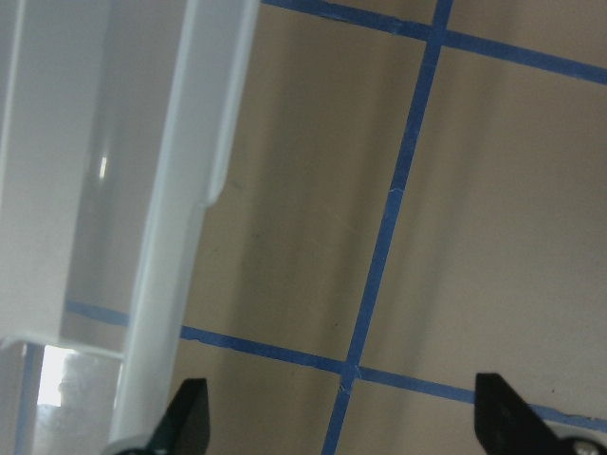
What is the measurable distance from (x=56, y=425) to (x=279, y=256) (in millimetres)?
219

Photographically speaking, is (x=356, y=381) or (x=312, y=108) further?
(x=356, y=381)

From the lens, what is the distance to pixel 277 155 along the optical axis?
300mm

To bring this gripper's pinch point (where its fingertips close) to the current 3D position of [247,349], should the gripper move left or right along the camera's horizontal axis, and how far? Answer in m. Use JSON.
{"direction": "left", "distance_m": 0.055}

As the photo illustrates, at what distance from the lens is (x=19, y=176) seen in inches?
12.02

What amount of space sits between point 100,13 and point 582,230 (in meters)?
0.36

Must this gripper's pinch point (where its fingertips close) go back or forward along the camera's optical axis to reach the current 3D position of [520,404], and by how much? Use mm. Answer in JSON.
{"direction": "back", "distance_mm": 38}

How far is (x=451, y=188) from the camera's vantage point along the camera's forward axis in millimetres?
301

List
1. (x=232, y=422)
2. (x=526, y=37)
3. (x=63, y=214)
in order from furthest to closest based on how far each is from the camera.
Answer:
(x=232, y=422) > (x=63, y=214) > (x=526, y=37)

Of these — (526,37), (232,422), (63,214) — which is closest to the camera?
(526,37)

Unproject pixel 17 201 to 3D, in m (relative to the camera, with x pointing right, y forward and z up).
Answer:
(-0.202, 0.308, 0.018)

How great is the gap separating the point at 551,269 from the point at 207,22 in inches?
11.35

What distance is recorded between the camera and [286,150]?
300mm

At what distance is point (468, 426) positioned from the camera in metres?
0.33

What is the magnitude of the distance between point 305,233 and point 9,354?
0.24 meters

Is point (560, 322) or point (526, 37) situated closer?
point (526, 37)

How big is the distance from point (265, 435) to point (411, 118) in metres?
0.26

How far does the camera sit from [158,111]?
0.30m

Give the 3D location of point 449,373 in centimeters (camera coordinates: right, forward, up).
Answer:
(10.5, 32.4, -10.7)

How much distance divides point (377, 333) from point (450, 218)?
9.7 cm

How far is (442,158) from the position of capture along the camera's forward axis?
0.979ft

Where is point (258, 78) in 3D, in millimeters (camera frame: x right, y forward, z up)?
(-31, 292, 99)

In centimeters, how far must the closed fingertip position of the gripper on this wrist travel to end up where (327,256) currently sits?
15.6

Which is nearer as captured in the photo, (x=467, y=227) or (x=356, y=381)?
(x=467, y=227)

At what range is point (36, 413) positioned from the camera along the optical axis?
336 millimetres

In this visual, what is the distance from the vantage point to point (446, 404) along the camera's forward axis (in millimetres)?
328

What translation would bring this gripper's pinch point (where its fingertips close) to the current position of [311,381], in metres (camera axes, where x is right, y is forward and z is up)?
(-0.007, 0.168, -0.057)
